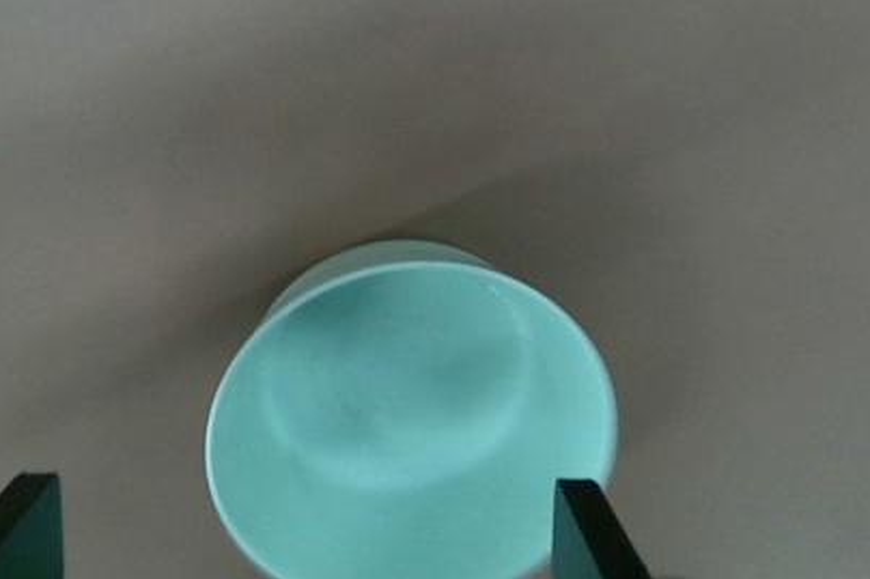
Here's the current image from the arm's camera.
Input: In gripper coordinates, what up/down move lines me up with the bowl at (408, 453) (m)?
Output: 0.044 down
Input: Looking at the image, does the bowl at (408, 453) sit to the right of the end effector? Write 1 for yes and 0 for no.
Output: 1
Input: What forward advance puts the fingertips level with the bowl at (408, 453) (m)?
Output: 0.120
